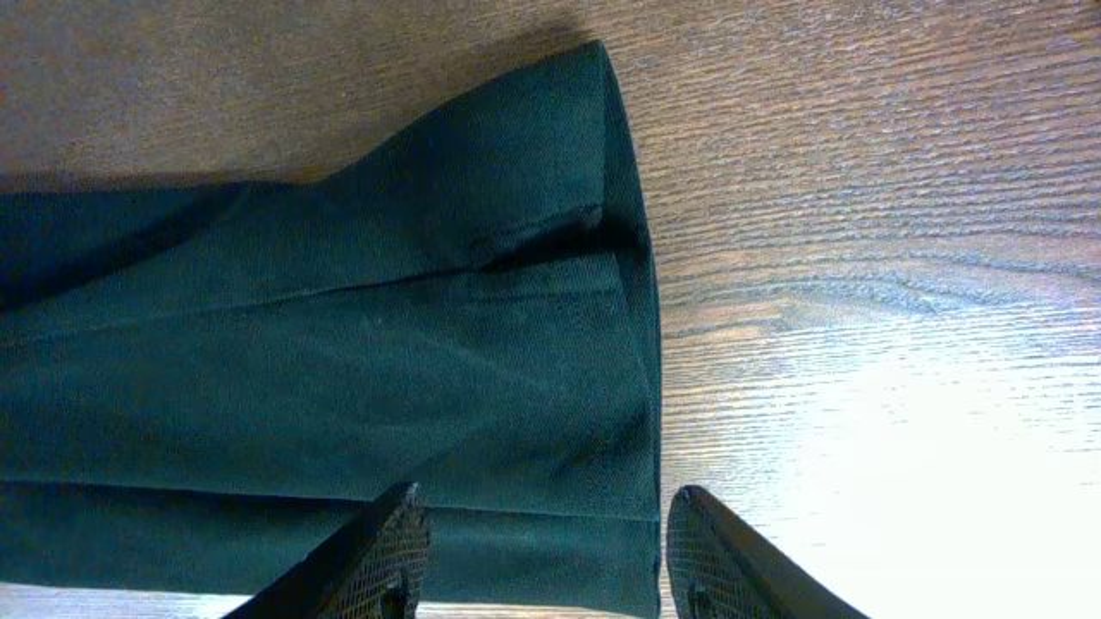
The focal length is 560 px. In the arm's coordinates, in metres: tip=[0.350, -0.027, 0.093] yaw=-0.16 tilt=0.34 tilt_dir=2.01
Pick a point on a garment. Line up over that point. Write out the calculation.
Garment: pixel (288, 346)
Going straight down, the gripper lands at: (601, 369)
Gap right in the picture: about -0.118 m
Gap up in the picture: about 0.001 m
Picture right, in the arm's axes = (cos(yaw), sin(yaw)) = (cos(-0.16), sin(-0.16)) = (0.987, -0.159)
Picture up, in the arm's axes = (-sin(yaw), cos(yaw)) = (0.159, 0.987)
Move = gap right * picture right + gap up * picture up = -0.118 * (0.987, -0.159) + 0.001 * (0.159, 0.987) = (-0.116, 0.020) m
Target = tip + move = (0.350, -0.027) + (-0.116, 0.020) = (0.234, -0.007) m
Distance to move = sqrt((-0.116)^2 + 0.020^2) = 0.118 m
Already lined up (within 0.02 m)? 0.118 >= 0.02, so no
